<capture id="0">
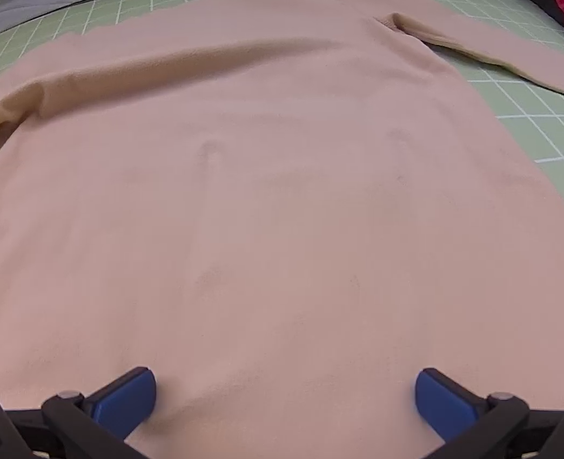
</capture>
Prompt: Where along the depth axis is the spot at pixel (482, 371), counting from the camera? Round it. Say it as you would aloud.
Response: Fifteen centimetres

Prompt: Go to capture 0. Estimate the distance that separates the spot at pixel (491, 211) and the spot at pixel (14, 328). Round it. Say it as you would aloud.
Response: Twenty-six centimetres

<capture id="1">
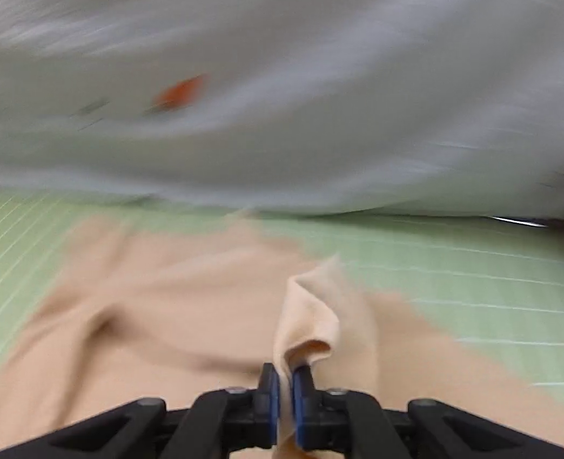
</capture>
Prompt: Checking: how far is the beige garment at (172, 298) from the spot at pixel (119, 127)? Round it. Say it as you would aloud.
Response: Twenty-three centimetres

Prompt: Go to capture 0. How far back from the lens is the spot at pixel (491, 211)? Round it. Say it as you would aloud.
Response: Twenty centimetres

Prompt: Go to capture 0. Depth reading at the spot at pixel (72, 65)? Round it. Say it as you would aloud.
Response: Thirty centimetres

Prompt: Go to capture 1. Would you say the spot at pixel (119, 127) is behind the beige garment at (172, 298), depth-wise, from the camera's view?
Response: Yes

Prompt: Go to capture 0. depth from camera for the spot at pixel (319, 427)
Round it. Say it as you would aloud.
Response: Thirteen centimetres

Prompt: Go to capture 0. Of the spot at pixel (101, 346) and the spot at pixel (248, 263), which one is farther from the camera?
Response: The spot at pixel (248, 263)

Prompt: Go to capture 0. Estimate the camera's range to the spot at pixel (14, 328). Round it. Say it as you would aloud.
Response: Sixteen centimetres

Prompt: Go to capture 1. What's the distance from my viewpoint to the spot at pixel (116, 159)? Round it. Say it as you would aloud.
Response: Forty-eight centimetres

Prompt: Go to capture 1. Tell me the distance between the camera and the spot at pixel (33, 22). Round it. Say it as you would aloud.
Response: Thirty-seven centimetres

